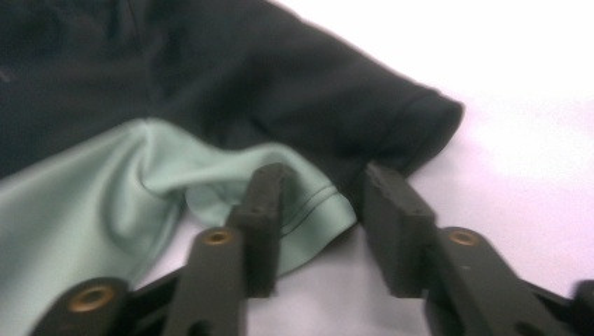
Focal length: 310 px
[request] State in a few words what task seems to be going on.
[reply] Handling or folding clothing
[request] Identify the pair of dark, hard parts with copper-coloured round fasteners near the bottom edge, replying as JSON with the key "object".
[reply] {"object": "gripper fingers"}
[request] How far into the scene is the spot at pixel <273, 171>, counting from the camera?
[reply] 9.5 centimetres.
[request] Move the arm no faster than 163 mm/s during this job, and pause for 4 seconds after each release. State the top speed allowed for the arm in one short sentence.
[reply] The arm may move at up to 163 mm/s.
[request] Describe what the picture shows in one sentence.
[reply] A dark gripper reaches toward black and pale green fabric, which looks like clothing, lying on a white surface.
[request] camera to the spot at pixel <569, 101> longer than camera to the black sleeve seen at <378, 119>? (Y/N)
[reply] Y.
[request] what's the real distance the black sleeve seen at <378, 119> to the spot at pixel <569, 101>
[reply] 10.5 centimetres.
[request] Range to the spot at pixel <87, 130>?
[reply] 15.6 centimetres.
